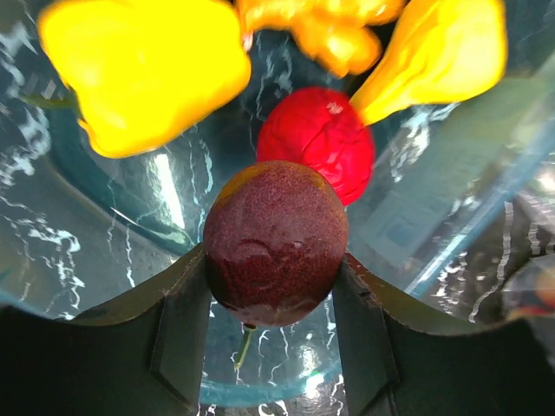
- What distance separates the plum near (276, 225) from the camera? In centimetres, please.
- 11.4 cm
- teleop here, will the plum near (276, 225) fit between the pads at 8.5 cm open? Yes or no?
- yes
